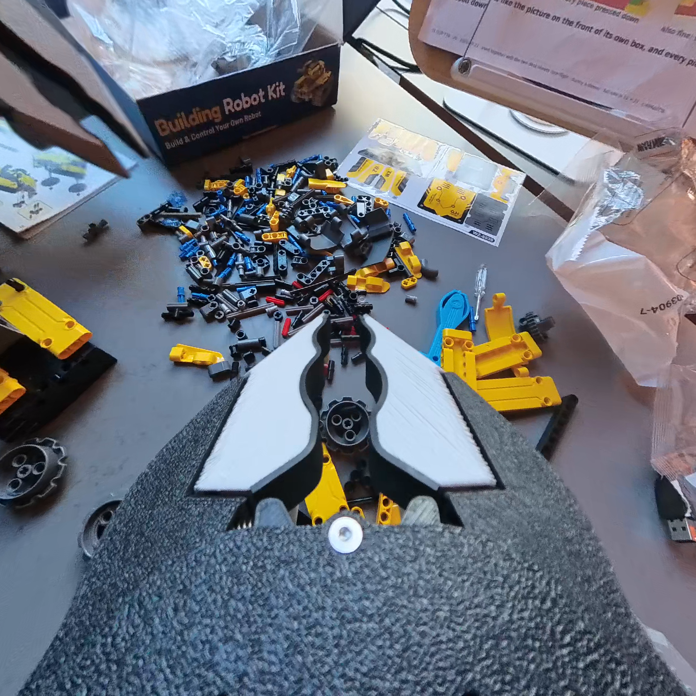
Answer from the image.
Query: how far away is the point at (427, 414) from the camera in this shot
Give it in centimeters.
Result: Roughly 8.2cm.
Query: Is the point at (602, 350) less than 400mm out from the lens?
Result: yes
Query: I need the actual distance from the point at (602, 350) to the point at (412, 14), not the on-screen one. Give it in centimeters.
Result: About 36.9cm.
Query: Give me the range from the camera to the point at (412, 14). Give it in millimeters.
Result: Around 289mm.
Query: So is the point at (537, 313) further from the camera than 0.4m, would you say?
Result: no
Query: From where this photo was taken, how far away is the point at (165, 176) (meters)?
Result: Depth: 0.302m.
